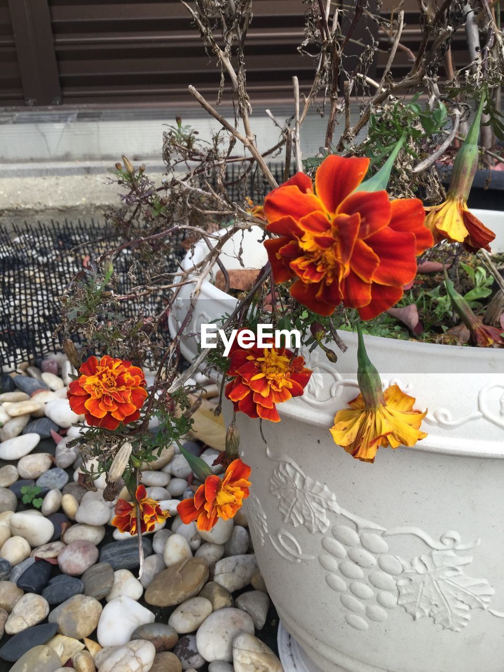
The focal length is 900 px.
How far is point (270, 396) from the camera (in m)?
0.357
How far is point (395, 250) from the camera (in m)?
0.286
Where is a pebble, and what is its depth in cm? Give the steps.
Location: (177, 583)
Endpoints: (146, 601), (208, 564)
Apparent size = √((208 - 146)² + (601 - 564)²) = 72 px
Actual size ≈ 4.4 cm
Depth = focal length · actual size / apparent size = 900 · 4.4 / 72 = 55.0 cm
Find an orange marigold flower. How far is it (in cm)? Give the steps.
Location: (343, 239)
Endpoints: (265, 197), (413, 277)
Apparent size = √((413 - 265)² + (277 - 197)²) = 168 px
Actual size ≈ 5.3 cm
Depth = focal length · actual size / apparent size = 900 · 5.3 / 168 = 28.4 cm
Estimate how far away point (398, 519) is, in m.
0.382
